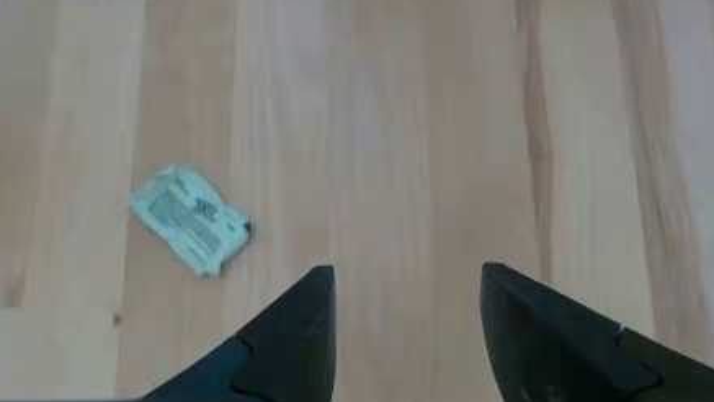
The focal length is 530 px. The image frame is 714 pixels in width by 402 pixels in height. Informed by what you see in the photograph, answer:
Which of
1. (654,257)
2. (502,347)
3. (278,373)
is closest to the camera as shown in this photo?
(278,373)

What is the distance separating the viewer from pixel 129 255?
24.1 centimetres

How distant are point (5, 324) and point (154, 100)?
0.122m

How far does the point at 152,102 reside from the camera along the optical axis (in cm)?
25.5

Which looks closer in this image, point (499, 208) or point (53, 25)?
point (499, 208)

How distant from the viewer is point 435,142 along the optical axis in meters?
0.245

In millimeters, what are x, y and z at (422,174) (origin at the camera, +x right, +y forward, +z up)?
(30, 243, 12)

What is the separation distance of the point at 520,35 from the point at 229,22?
14.3 centimetres

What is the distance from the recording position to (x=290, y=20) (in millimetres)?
261

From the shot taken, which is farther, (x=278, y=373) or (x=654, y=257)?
(x=654, y=257)

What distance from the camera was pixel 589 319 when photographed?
0.079 m

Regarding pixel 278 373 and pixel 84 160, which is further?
pixel 84 160

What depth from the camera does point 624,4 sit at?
0.255 m

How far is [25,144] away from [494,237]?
0.227 meters

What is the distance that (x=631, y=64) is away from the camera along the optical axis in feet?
0.816

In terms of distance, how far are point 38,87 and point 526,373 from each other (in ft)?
0.880

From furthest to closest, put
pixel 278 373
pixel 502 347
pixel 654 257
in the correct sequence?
pixel 654 257 > pixel 502 347 > pixel 278 373

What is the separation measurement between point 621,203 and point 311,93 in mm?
151

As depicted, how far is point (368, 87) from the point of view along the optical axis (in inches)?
9.92

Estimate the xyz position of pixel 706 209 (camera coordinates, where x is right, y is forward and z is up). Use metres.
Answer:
(0.156, 0.234, -0.004)

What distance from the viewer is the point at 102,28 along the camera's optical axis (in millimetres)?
264

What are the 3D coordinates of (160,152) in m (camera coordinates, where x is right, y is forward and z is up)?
(-0.093, 0.250, 0.023)
